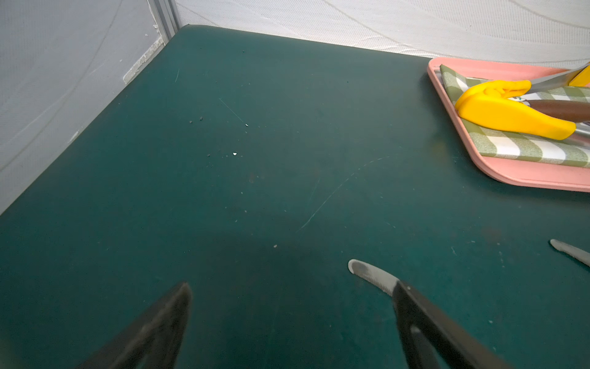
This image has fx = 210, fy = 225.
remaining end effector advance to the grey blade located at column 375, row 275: 0.04 m
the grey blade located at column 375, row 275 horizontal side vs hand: right
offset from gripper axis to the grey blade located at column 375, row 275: 0.06 m to the right, then 0.04 m down
